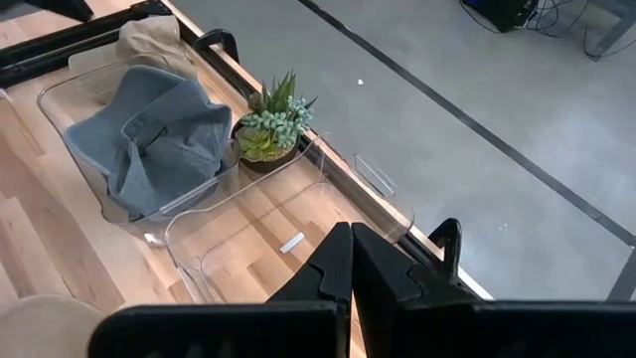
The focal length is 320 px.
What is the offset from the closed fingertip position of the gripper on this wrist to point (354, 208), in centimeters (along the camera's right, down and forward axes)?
(3.6, 2.5, 38.4)

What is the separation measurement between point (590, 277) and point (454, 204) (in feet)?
2.077

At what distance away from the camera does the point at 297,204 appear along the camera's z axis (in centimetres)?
48.8

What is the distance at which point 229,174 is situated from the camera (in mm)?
411

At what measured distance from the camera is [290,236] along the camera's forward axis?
46.0cm

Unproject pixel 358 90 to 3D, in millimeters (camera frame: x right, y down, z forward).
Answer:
(200, -516, 1872)

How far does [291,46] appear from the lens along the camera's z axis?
2028mm

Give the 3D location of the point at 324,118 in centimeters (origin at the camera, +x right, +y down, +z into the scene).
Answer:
(0.3, -32.7, 173.2)

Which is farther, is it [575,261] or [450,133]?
[450,133]

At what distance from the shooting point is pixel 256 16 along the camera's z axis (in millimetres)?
2164

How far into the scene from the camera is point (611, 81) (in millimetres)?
2148

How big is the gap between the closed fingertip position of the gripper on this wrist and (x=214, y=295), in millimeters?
358

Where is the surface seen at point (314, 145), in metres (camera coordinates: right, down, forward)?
(-0.015, -0.056, 0.526)

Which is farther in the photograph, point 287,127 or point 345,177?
point 345,177

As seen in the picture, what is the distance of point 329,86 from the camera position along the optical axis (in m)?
1.868

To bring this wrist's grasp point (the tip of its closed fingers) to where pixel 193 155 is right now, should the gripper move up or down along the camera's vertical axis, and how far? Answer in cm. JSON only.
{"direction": "up", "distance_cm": 5.0}

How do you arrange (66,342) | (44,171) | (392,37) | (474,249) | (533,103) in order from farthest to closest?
(392,37)
(533,103)
(474,249)
(44,171)
(66,342)

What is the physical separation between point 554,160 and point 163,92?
1.937m

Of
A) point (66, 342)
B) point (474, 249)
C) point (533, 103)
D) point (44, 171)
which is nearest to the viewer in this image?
point (66, 342)

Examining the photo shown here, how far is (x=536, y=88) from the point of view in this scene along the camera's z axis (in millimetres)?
2035

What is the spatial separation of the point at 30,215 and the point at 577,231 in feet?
6.307

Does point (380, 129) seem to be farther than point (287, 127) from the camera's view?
Yes

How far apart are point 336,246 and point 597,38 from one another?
10.696 feet

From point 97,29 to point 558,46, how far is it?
2.817 meters

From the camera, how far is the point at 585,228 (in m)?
1.507

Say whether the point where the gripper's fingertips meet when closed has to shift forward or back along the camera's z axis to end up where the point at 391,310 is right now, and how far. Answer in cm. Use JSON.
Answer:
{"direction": "back", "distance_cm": 4.5}

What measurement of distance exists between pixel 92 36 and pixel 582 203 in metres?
2.027
